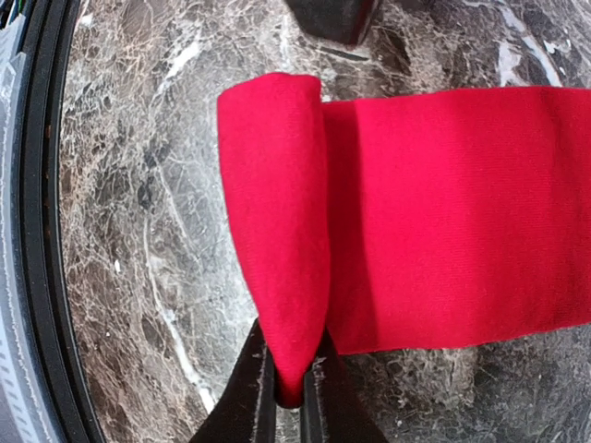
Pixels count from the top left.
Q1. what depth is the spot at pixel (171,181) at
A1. ~4.5 in.

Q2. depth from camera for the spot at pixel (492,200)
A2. ~3.2 in.

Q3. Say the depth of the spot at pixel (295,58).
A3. ~4.0 in.

